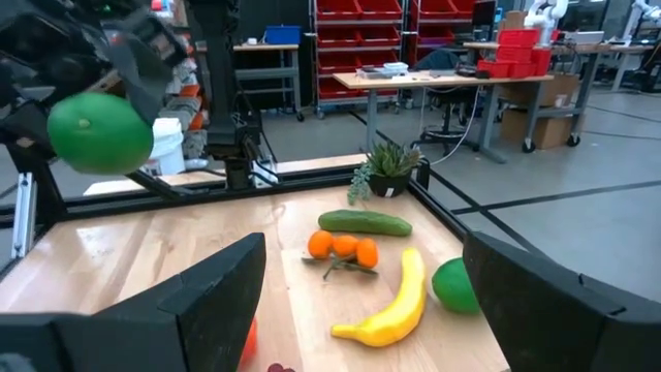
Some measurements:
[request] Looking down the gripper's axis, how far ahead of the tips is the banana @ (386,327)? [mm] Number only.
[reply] 202
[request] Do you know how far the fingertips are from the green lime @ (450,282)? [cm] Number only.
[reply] 34.3
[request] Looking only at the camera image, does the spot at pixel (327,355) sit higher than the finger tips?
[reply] no
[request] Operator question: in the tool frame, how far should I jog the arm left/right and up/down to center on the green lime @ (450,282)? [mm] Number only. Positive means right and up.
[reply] 135, -197
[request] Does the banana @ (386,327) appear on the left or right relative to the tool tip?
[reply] right
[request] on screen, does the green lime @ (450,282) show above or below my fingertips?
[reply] below
